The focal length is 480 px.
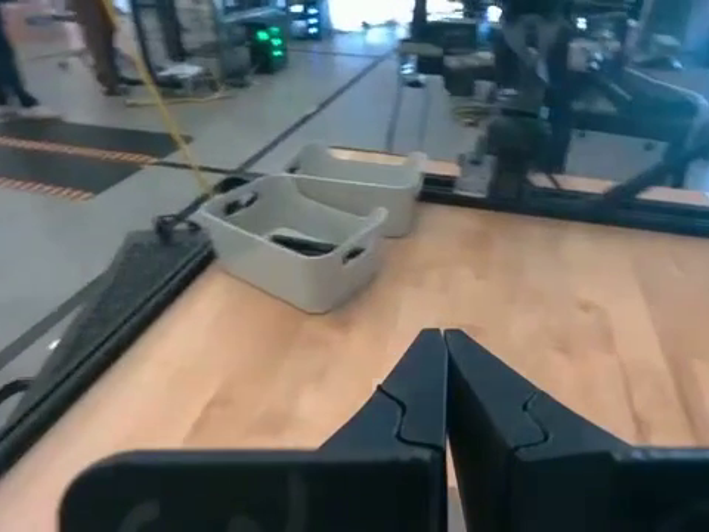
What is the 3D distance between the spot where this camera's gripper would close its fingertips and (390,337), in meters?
0.399

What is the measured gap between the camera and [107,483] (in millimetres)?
37

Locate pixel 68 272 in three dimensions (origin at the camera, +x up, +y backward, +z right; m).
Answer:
(-0.029, -2.165, -1.222)

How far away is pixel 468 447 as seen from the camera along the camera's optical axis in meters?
0.079

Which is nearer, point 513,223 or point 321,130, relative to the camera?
point 513,223

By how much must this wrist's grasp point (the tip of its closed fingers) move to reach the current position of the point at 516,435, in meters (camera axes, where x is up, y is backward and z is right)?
(-0.002, 0.048, 0.000)

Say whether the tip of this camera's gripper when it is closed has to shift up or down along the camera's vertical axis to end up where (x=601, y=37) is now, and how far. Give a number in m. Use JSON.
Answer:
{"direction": "up", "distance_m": 0.245}

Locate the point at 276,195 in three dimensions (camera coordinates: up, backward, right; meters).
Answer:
(0.096, -0.666, -0.104)

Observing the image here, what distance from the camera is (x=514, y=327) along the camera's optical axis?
51.0 cm

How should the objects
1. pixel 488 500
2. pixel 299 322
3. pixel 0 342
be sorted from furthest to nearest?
pixel 0 342, pixel 299 322, pixel 488 500

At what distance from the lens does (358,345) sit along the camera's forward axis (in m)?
0.495

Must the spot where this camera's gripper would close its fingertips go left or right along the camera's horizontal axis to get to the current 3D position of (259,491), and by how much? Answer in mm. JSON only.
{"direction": "left", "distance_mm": 28}

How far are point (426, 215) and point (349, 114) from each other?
135.30 inches

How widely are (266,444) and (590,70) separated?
0.470m

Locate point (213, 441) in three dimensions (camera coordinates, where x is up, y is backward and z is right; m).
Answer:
(-0.144, -0.404, -0.115)

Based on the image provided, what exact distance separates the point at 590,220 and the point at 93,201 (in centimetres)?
271.5

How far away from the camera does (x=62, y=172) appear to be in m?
3.064

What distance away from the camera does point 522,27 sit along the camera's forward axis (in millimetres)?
455

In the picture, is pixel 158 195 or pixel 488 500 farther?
pixel 158 195

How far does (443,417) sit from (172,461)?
4.0 cm

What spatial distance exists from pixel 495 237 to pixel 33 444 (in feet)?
1.853

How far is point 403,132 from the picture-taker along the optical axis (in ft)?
11.408

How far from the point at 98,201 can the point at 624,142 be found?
2626mm

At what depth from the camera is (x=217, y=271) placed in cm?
61.2

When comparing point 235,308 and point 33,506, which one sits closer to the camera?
point 33,506

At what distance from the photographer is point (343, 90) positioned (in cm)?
459.0

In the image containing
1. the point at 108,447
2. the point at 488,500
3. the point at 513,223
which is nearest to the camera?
the point at 488,500
